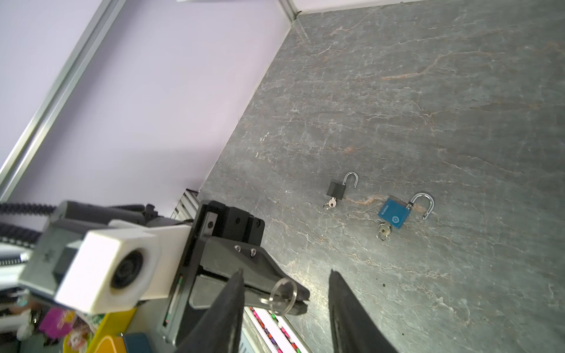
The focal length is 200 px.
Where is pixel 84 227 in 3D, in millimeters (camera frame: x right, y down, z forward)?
(-101, 27, 100)

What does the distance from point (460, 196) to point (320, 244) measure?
243 mm

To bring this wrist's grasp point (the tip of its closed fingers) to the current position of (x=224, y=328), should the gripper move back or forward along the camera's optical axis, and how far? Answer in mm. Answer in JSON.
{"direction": "back", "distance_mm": 20}

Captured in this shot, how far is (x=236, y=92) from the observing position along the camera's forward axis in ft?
2.31

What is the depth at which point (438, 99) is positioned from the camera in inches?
14.44

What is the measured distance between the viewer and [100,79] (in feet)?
1.56

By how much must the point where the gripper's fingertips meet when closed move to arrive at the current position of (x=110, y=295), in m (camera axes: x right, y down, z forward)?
(-0.084, 0.007, 0.002)

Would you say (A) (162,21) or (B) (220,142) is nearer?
(A) (162,21)

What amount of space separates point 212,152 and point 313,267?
522 mm

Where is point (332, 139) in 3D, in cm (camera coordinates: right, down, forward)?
(10.9, -6.6, 46.2)

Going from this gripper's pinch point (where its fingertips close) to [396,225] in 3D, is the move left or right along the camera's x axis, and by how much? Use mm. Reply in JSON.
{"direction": "right", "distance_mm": 184}

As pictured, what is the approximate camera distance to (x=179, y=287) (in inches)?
6.11

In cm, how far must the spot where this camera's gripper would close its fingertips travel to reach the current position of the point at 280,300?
4.4

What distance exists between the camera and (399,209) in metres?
0.33

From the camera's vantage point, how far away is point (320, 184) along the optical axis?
443mm

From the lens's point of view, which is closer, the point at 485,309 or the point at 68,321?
the point at 485,309

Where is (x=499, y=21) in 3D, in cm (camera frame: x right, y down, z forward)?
(38.1, -24.9, 35.3)

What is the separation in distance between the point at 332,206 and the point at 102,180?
2.040ft

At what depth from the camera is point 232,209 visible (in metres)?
0.19

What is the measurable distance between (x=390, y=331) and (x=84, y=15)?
0.80 m

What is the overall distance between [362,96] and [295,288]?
0.43 m

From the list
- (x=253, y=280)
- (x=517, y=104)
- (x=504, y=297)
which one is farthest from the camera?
(x=517, y=104)

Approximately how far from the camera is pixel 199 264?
15.3cm

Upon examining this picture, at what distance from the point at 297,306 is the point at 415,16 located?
591 mm

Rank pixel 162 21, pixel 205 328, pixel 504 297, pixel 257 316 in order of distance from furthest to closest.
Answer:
1. pixel 162 21
2. pixel 257 316
3. pixel 504 297
4. pixel 205 328

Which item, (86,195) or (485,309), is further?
(86,195)

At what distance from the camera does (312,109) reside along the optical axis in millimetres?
526
